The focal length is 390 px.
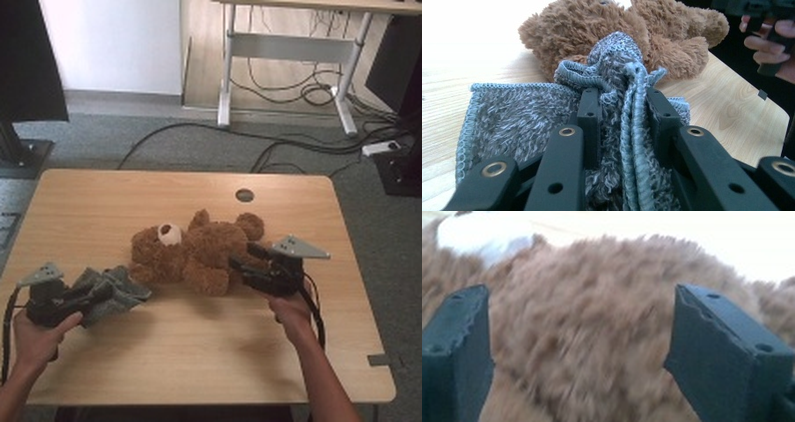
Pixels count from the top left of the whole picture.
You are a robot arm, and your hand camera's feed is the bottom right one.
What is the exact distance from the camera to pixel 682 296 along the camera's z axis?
0.098m

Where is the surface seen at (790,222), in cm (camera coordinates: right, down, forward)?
(17.7, -9.4, 40.9)

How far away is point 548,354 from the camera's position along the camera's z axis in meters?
0.170

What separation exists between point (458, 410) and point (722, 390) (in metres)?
0.050

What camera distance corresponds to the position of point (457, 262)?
218 millimetres

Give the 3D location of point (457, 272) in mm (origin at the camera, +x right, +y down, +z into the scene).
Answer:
(-89, -25, 217)

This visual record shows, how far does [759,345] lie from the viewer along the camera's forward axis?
0.075 m

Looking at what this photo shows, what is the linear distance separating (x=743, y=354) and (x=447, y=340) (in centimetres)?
5.4

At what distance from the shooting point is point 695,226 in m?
0.420

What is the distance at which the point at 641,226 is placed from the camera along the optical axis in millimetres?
431

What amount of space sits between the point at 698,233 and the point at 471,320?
362mm

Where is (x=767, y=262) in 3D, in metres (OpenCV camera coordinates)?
(0.137, -0.049, 0.363)

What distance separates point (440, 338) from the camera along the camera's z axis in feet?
0.231

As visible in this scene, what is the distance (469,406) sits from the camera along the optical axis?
0.075 meters

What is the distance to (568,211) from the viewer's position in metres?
0.478
